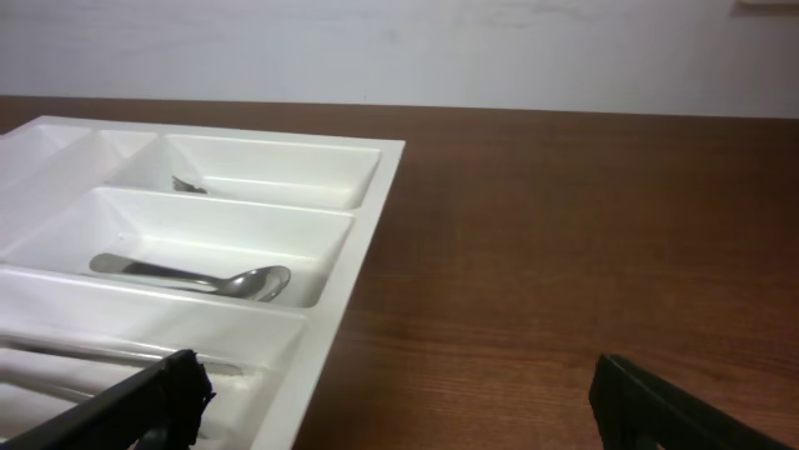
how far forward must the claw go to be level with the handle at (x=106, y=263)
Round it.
About 22 centimeters along the axis.

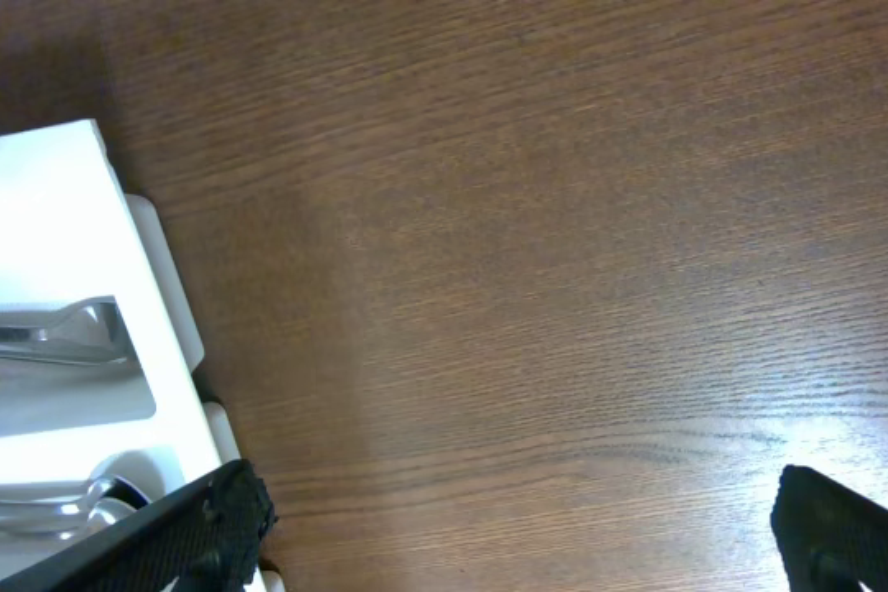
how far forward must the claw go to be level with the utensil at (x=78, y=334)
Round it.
About 15 centimeters along the axis.

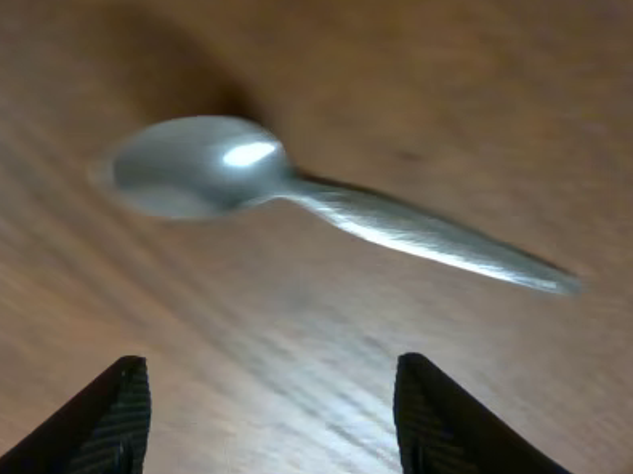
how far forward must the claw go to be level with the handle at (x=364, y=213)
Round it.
About 5 centimeters along the axis.

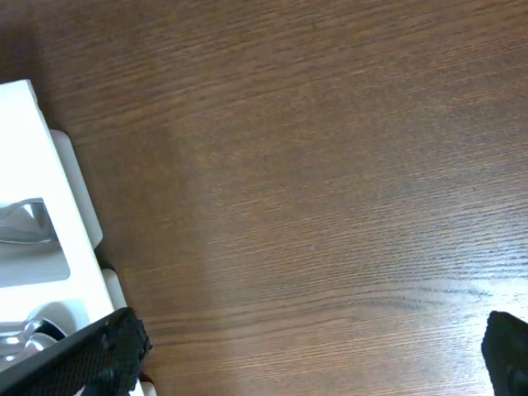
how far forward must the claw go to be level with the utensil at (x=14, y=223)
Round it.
About 15 centimeters along the axis.

